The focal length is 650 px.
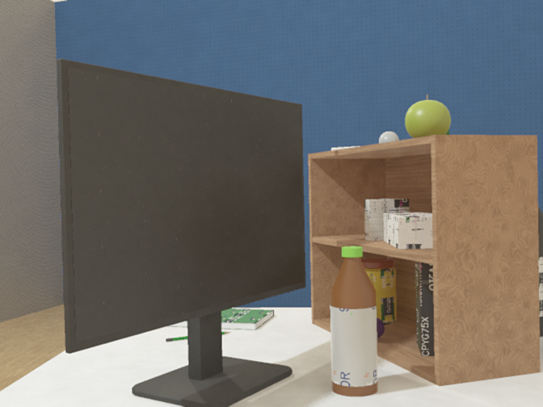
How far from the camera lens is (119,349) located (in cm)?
124.1

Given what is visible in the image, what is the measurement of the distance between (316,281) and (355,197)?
0.208 m

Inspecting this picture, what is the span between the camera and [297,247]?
121.7 centimetres

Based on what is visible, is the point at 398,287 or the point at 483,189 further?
the point at 398,287

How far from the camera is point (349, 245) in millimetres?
1248

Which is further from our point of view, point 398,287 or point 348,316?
point 398,287

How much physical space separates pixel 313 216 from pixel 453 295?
494 millimetres

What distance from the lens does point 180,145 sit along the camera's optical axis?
939 mm

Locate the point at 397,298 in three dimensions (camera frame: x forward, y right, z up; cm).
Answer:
(144.8, 27.9, -21.1)

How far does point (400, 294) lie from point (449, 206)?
50.1 centimetres

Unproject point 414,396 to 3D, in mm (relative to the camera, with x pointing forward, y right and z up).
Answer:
(927, 203, -275)

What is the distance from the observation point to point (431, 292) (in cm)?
109.9

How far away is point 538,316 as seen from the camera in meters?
1.029

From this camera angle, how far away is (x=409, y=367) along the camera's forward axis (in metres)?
1.053

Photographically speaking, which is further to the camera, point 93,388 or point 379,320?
point 379,320

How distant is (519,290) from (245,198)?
456mm

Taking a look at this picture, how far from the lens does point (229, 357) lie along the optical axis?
3.695ft
